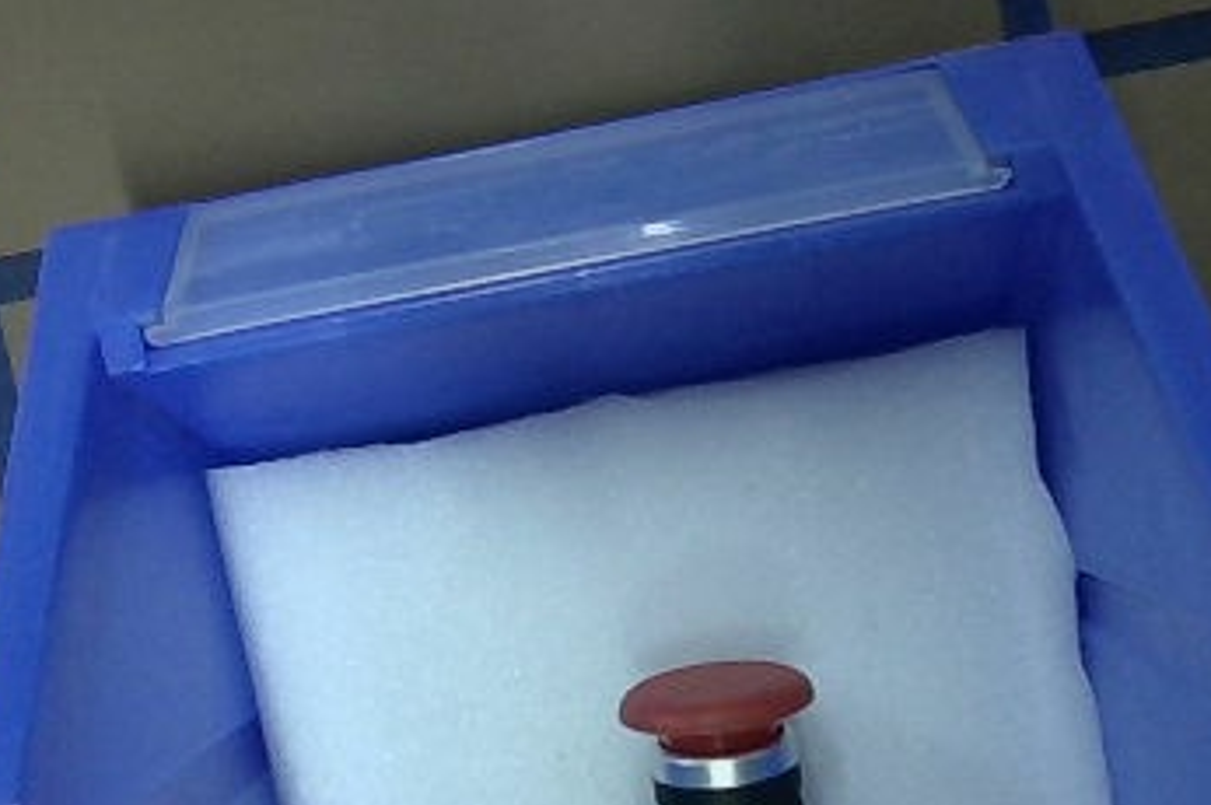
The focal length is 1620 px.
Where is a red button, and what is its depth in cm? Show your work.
Position in the image: (708, 712)
Edges: (621, 710), (803, 710)
Size in pixels = 803 - 621 = 182 px
Physical size ≈ 3.5 cm
Distance = focal length · physical size / size in pixels = 1620 · 3.5 / 182 = 31.2 cm
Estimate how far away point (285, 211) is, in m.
0.30
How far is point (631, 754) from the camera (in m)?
0.34
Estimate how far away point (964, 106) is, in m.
0.30
